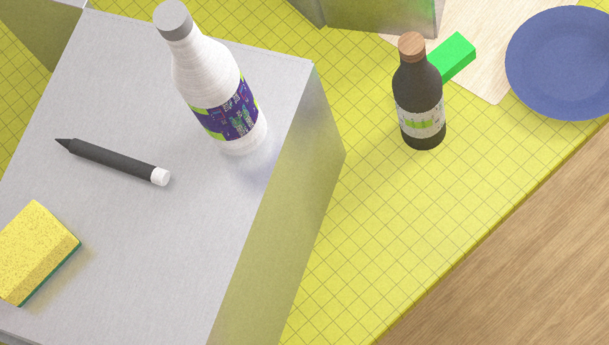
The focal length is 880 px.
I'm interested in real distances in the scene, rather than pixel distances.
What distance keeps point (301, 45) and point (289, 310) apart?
1.261 feet

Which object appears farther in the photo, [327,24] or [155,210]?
[327,24]

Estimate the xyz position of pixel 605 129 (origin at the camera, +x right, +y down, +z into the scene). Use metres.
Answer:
(0.682, -0.097, 1.992)

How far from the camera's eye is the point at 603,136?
1.99 metres

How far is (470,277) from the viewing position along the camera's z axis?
192.5 centimetres

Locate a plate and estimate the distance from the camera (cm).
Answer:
(561,62), 116.7 cm

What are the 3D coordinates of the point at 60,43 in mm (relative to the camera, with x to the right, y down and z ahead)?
(-326, -173, 1178)

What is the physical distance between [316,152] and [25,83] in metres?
0.53

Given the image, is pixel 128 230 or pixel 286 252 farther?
pixel 286 252

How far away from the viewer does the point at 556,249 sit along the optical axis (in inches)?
75.32

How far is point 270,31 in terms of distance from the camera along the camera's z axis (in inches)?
50.22

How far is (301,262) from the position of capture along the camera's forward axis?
1.11m

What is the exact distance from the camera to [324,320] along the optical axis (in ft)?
3.62

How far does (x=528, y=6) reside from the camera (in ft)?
3.98

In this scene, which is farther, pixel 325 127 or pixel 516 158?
pixel 516 158

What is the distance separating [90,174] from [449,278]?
1.15 meters

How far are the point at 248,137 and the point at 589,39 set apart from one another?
53.5 centimetres

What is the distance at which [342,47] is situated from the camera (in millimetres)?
1243
